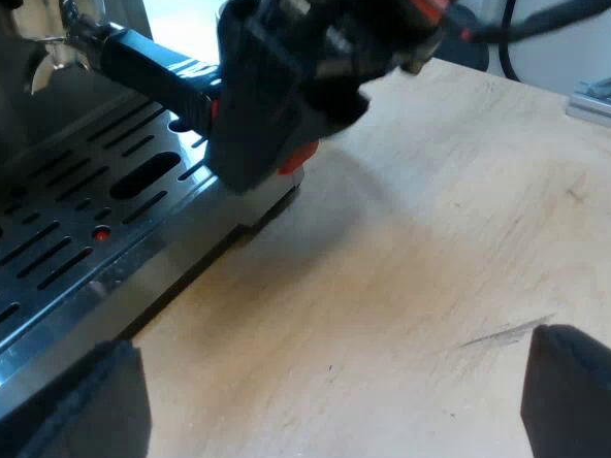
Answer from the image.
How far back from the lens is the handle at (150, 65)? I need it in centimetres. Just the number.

29.4

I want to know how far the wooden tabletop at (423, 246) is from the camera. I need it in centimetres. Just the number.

44.1

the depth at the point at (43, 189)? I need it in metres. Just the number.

0.387

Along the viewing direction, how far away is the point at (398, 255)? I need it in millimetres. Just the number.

434

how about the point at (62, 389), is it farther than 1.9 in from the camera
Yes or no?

Yes.

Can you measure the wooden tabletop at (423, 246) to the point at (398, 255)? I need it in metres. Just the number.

0.021

